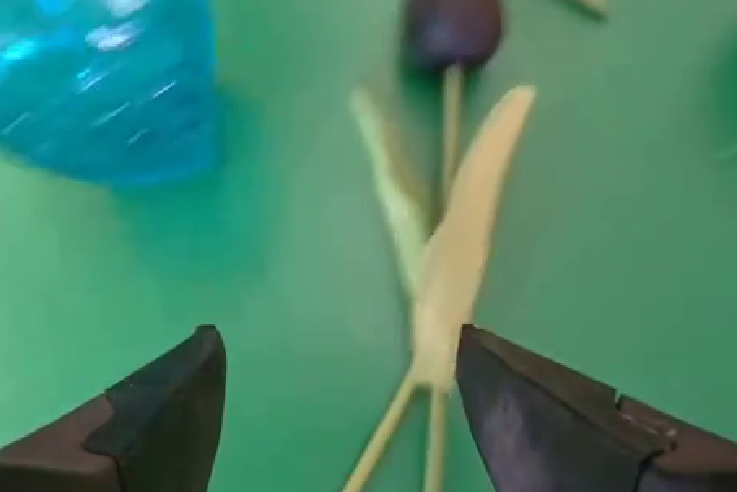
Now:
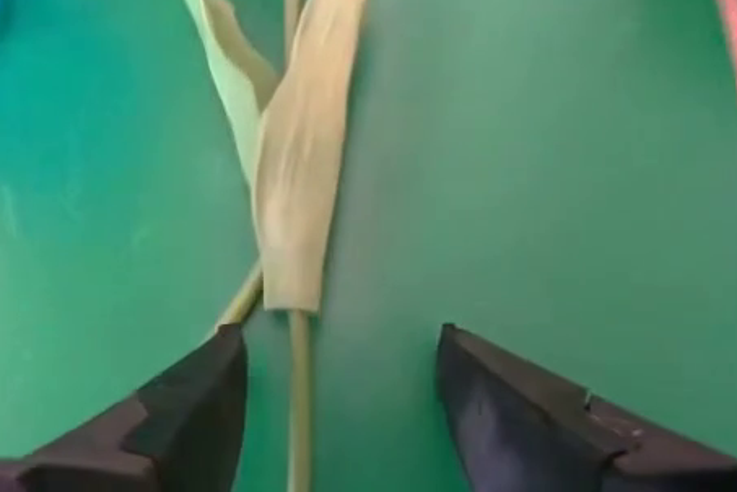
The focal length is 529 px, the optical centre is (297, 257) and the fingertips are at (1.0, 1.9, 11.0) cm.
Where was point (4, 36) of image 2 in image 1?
[218, 169]
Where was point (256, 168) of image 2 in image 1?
[421, 282]
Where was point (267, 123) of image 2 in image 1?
[430, 254]
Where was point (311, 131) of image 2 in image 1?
[461, 259]
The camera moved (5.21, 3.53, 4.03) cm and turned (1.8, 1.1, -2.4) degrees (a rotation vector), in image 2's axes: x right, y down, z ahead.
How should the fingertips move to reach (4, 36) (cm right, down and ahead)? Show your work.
In image 1: (218, 169)
Lens distortion: small
With the camera's turn undone = (218, 169) rotated by (-1.8, -1.1, 2.4) degrees = (211, 182)
Parallax in x = 211 - 4 = 207 px
Pixels from centre = 211 - 297 = -86 px
Depth = (focal length * move right - pixels from centre * move ahead) / parallax = (529 * 5.21 - (-86) * 4.03) / 207 = (2756.09 - (-346.58)) / 207 = 3102.67 / 207 = 15.0 cm
Right of the camera = (x - centre x) * depth / focal length = (4 - 297) * 15.0 / 529 = -8.3 cm
Down from the camera = (y - centre y) * depth / focal length = (36 - 257) * 15.0 / 529 = -6.3 cm
From the fingertips = (right, down, depth) - fingertips = (-8.3, -6.3, 15.0) - (1.0, 1.9, 11.0) = (-9.3, -8.2, 4.0) cm
Would closing now pinch that exact spot? no
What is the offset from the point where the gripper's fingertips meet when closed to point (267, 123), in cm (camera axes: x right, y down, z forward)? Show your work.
In image 1: (430, 254)
Lens distortion: small
With the camera's turn undone = (430, 254) rotated by (-1.8, -1.1, 2.4) degrees = (419, 276)
Parallax in y = 276 - 123 = 153 px
Pixels from centre = 276 - 257 = 19 px
Depth = (focal length * move down - pixels from centre * move ahead) / parallax = (529 * 3.53 - 19 * 4.03) / 153 = (1867.37 - 76.57) / 153 = 1790.8 / 153 = 11.7 cm
Right of the camera = (x - centre x) * depth / focal length = (267 - 297) * 11.7 / 529 = -0.7 cm
Down from the camera = (y - centre y) * depth / focal length = (123 - 257) * 11.7 / 529 = -3.0 cm
From the fingertips = (right, down, depth) - fingertips = (-0.7, -3.0, 11.7) - (1.0, 1.9, 11.0) = (-1.7, -4.9, 0.7) cm
Would closing now pinch that exact spot? no
